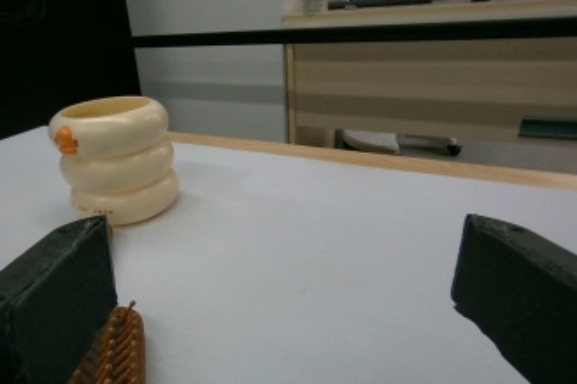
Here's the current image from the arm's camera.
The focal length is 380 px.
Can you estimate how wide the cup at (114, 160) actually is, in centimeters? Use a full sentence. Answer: To fit around the cup at (114, 160), the fingers should spread 9.6cm.
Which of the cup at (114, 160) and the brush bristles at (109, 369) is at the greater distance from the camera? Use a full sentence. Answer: Between the cup at (114, 160) and the brush bristles at (109, 369), the object deeper in the scene is the cup.
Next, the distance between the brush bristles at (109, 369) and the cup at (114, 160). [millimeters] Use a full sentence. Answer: The brush bristles at (109, 369) and the cup at (114, 160) sit about 184mm from each other.
